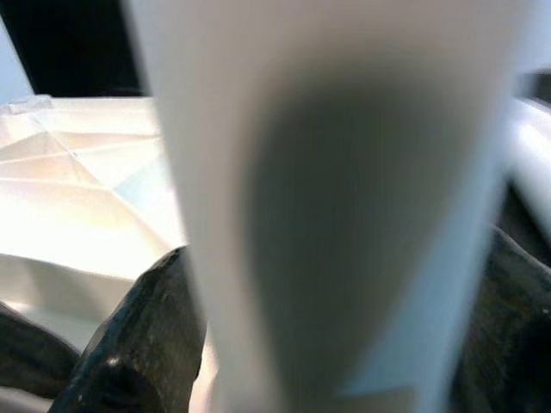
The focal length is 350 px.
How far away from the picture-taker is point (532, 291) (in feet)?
0.198

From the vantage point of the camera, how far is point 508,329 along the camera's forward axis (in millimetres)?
63

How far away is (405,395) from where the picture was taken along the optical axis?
0.066 meters

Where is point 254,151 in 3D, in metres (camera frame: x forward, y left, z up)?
(0.078, 0.005, 0.011)

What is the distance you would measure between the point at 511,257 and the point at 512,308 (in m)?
0.012

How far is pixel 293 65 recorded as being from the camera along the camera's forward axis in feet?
0.251

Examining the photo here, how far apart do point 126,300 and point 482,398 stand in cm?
7.1

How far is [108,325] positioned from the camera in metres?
0.061

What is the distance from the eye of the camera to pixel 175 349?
7.0 cm

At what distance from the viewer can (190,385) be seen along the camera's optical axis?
7.7 cm

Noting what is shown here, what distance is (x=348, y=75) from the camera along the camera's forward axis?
0.075 m

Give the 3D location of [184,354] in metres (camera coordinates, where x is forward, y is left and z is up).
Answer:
(0.074, 0.019, -0.032)

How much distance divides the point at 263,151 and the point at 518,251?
2.28 inches

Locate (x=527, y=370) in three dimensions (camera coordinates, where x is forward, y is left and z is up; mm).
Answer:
(58, -42, -28)

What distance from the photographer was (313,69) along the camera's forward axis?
0.075 meters
